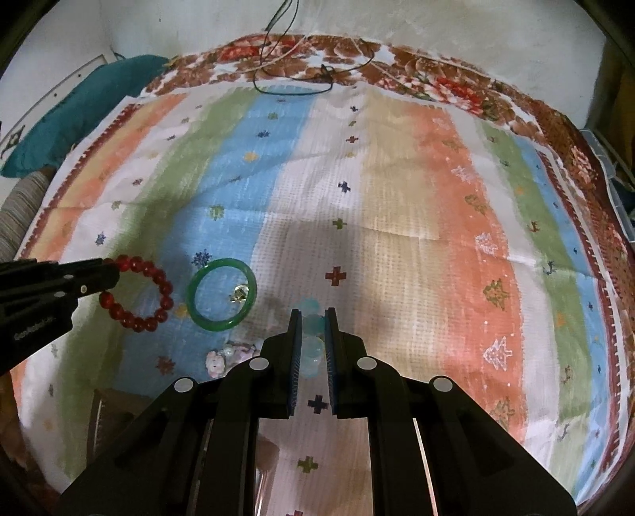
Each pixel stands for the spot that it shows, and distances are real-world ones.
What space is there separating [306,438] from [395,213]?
24.2 cm

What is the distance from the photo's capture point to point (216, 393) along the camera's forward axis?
0.218 ft

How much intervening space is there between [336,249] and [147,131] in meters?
0.48

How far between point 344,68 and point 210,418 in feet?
2.32

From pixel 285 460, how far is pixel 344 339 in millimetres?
140

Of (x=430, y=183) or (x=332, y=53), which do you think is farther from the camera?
(x=332, y=53)

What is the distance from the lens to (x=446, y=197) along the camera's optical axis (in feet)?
0.93

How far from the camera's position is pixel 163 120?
0.39 m

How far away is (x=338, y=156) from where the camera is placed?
30.9 cm

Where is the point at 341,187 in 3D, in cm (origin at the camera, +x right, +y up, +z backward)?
(2.9, 8.5, -28.0)

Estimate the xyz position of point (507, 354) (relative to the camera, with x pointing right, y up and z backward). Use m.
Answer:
(0.203, -0.101, -0.186)

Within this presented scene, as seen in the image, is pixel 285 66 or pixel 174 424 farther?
pixel 285 66

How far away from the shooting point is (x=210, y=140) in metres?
0.34

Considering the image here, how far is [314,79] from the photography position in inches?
18.66

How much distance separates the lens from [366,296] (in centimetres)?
21.5

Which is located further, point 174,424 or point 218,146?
point 218,146

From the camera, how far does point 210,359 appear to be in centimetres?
18.4

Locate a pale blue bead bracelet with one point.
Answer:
(312, 341)
